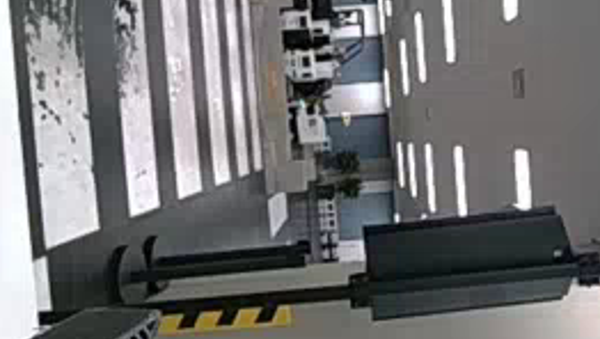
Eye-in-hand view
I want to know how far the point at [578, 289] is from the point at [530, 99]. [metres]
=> about 2.02 metres
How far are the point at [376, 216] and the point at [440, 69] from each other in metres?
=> about 5.89 metres
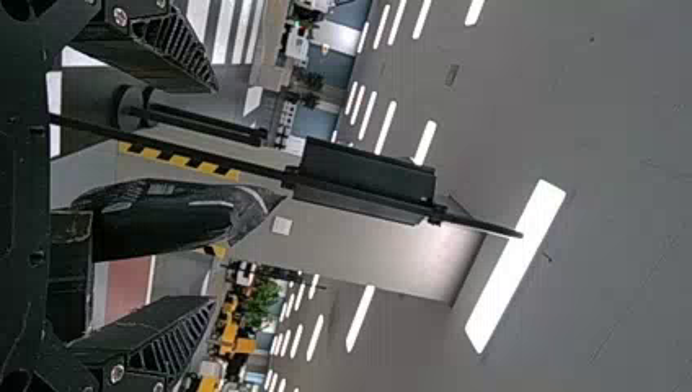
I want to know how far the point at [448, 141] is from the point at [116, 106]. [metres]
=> about 2.99 metres
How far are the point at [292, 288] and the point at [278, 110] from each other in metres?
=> about 5.42 metres
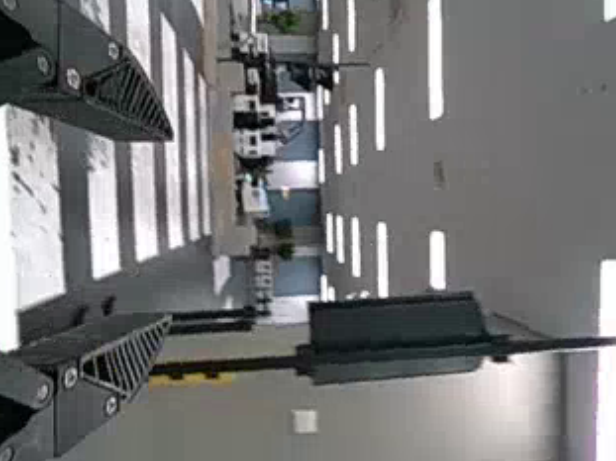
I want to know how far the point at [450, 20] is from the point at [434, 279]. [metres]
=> about 2.51 metres
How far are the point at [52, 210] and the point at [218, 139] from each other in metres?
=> about 5.03 metres
